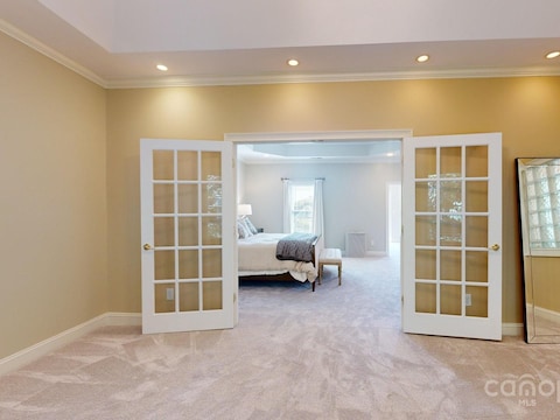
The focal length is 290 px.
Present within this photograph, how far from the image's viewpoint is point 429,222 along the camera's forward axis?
284 centimetres

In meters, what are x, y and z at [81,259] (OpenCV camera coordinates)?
(-1.99, 0.50, 3.26)

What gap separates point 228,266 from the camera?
3.22 metres

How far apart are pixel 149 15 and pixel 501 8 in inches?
119

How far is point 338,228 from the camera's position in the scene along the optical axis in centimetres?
785

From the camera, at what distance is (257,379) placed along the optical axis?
88.5 inches

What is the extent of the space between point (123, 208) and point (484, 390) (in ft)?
12.4

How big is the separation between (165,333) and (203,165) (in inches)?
70.4

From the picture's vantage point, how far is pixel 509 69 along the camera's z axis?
8.66ft

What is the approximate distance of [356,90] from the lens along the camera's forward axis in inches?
118

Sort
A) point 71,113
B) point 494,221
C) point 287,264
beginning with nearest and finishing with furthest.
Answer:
1. point 494,221
2. point 71,113
3. point 287,264

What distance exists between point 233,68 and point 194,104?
0.62 metres

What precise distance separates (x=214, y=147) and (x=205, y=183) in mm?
392

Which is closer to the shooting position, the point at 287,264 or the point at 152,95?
the point at 152,95

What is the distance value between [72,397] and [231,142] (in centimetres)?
242

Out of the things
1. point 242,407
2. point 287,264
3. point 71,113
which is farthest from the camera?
point 287,264

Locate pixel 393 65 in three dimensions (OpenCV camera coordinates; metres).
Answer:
(1.14, -1.43, 2.77)

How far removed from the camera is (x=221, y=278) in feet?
10.6

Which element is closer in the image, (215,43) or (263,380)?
(263,380)

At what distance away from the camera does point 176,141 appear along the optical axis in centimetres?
317

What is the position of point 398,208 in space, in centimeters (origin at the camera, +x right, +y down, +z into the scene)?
(392, -6, 915)

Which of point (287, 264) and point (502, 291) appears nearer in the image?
point (502, 291)

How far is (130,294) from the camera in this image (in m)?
3.49
